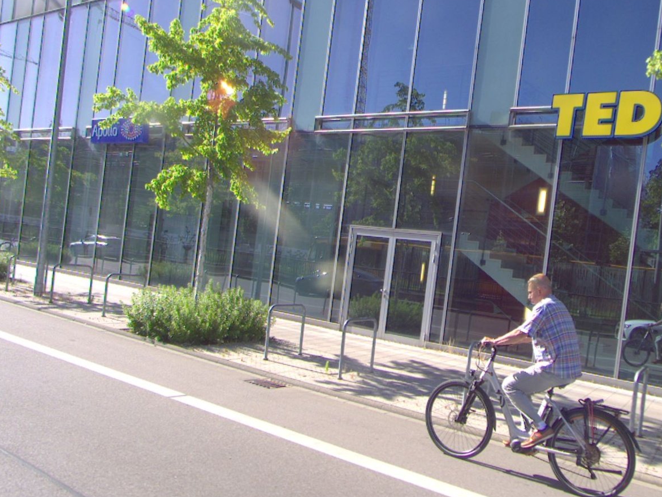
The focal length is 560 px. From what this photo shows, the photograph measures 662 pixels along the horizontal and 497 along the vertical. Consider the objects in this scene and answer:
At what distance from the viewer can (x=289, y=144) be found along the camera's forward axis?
575 inches

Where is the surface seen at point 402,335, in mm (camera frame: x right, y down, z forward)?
(1847, 2148, 14128)

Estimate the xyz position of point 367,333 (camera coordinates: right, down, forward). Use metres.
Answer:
(0.85, 1.85, 12.62)

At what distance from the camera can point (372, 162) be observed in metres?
16.4

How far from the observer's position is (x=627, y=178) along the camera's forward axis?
31.0 ft

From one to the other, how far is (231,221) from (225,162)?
16.9ft

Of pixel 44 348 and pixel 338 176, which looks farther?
pixel 338 176

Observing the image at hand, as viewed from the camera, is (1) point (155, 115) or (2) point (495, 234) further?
(2) point (495, 234)

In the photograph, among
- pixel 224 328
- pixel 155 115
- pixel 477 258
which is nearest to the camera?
pixel 224 328

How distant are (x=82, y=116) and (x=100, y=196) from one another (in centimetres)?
312

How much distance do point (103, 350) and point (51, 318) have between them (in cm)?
326

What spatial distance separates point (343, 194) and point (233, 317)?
6.92 meters

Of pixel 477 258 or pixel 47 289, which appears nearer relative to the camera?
pixel 477 258

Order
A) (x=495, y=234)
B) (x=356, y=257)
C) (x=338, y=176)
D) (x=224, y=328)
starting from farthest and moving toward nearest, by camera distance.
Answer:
(x=338, y=176), (x=495, y=234), (x=356, y=257), (x=224, y=328)

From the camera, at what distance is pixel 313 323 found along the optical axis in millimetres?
13567

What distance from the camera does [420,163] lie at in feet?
54.7

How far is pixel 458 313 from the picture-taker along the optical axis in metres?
18.4

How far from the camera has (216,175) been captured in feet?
36.0

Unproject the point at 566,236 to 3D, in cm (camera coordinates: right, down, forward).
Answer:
(1273, -66, 2904)

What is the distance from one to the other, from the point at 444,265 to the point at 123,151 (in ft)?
39.2

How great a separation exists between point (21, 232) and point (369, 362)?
58.8ft

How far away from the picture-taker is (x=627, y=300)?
30.5 feet

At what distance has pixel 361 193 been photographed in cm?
1605
